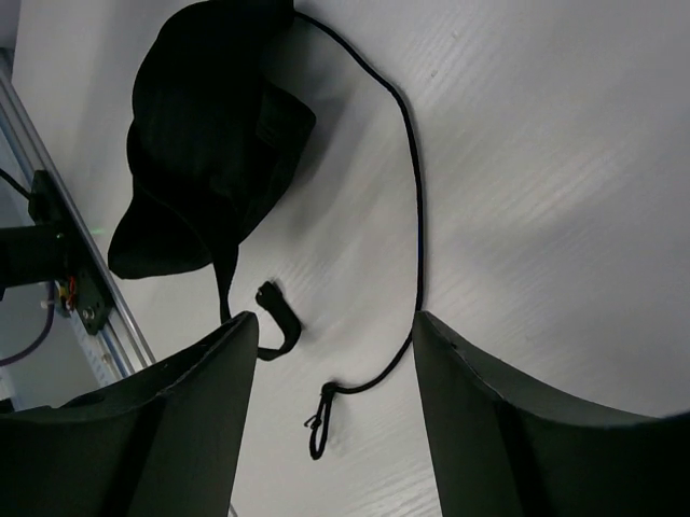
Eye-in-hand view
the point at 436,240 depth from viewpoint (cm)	19.9
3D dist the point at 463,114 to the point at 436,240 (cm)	5.7
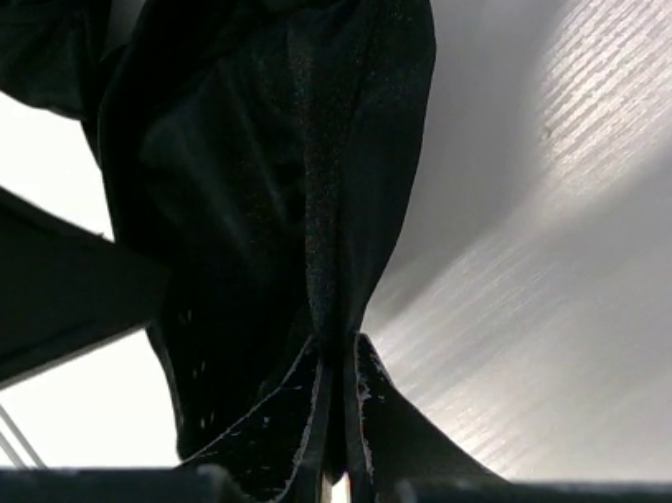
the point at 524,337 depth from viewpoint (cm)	17.0
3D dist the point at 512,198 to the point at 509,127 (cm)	1.8
